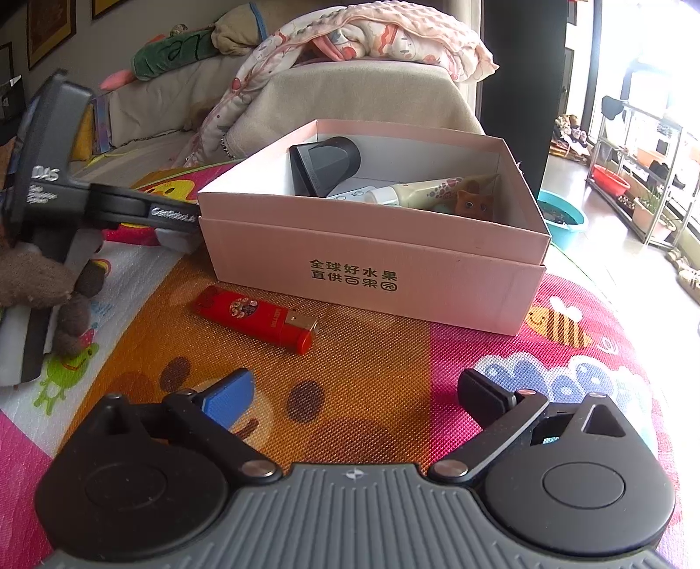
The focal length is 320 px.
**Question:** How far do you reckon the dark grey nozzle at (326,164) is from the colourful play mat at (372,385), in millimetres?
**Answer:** 220 millimetres

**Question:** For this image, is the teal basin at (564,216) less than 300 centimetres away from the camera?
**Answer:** yes

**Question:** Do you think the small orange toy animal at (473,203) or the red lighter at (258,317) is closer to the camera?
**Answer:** the red lighter

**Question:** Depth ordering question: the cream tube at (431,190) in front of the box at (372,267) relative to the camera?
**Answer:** no

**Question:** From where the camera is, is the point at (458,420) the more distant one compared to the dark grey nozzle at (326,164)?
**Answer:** no

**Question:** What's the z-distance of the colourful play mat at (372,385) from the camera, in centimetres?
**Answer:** 15.7 centimetres

